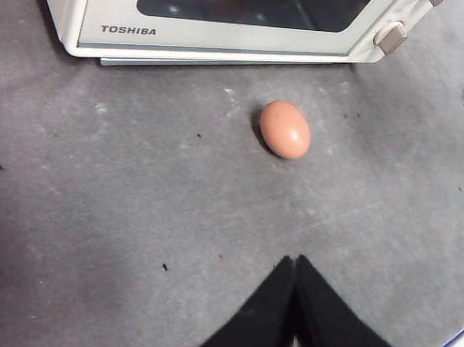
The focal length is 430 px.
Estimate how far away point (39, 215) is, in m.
0.277
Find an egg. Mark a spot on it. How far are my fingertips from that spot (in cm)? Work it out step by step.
Where the fingertips would meet: pixel (298, 267), depth ≈ 12.3 cm
Egg: pixel (283, 124), depth ≈ 39.4 cm
Ahead = object depth − fingertip depth = 39.4 − 12.3 = 27.1 cm
Right of the fingertips ≈ -1.2 cm
Down from the fingertips ≈ -6.7 cm
Straight-line distance = √(ahead² + right² + down²) = √(27.1² + (-1.2)² + (-6.7)²) = 27.9 cm
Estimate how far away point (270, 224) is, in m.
0.369
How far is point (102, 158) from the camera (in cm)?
32.0
